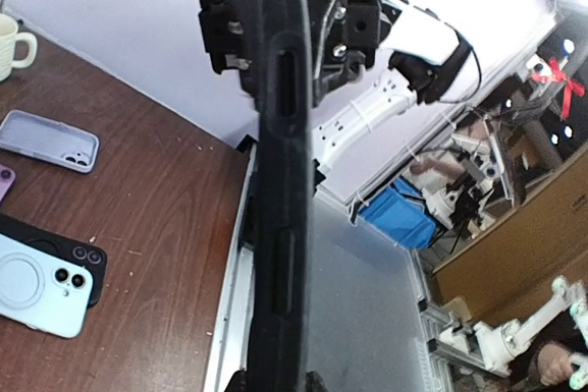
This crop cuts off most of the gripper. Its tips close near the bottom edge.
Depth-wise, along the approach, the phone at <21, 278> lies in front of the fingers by 0.16 m.
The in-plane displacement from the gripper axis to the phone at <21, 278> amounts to 0.25 m to the left and 0.09 m down.
